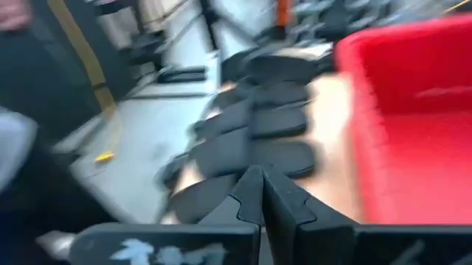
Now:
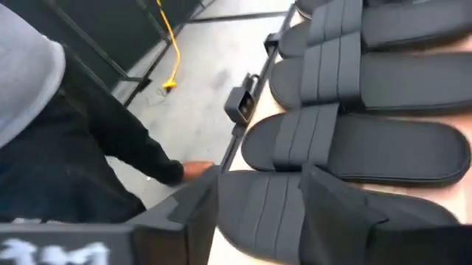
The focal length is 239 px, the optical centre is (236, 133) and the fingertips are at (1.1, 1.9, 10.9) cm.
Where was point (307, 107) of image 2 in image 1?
[218, 176]
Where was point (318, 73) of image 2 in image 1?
[224, 153]
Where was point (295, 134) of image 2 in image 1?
[210, 195]
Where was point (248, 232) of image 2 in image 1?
out of view
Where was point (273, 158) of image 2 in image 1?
[195, 214]
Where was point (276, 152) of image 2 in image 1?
[198, 208]
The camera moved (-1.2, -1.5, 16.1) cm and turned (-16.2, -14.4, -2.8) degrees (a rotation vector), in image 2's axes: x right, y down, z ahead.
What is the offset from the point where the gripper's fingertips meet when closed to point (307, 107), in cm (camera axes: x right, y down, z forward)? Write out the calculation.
Match in image 1: (218, 176)
Lens distortion: small
Corrected for the turn = (218, 176) rotated by (16.2, 14.4, 2.8) degrees = (278, 108)
Disparity in x = 278 - 307 = -29 px
Pixels from centre = 278 - 236 = 42 px
Depth = (focal length * move right - pixels from centre * move ahead) / disparity = (239 * (-1.2) - 42 * 16.1) / (-29) = (-286.8 - 676.2) / (-29) = -963 / (-29) = 33.2 cm
Right of the camera = (x - centre x) * depth / focal length = (307 - 236) * 33.2 / 239 = 9.9 cm
Down from the camera = (y - centre y) * depth / focal length = (107 - 133) * 33.2 / 239 = -3.6 cm
Offset = (right, down, depth) - fingertips = (9.9, -3.6, 33.2) - (1.1, 1.9, 10.9) = (8.8, -5.5, 22.3) cm
Would closing now pinch that exact spot? no
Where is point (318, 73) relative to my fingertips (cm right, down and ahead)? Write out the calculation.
Match in image 1: (224, 153)
Lens distortion: small
Corrected for the turn = (224, 153) rotated by (16.2, 14.4, 2.8) degrees = (286, 85)
Disparity in x = 286 - 318 = -32 px
Pixels from centre = 286 - 236 = 50 px
Depth = (focal length * move right - pixels from centre * move ahead) / disparity = (239 * (-1.2) - 50 * 16.1) / (-32) = (-286.8 - 805) / (-32) = -1091.8 / (-32) = 34.1 cm
Right of the camera = (x - centre x) * depth / focal length = (318 - 236) * 34.1 / 239 = 11.7 cm
Down from the camera = (y - centre y) * depth / focal length = (73 - 133) * 34.1 / 239 = -8.6 cm
Offset = (right, down, depth) - fingertips = (11.7, -8.6, 34.1) - (1.1, 1.9, 10.9) = (10.6, -10.5, 23.2) cm
Would closing now pinch that exact spot? no
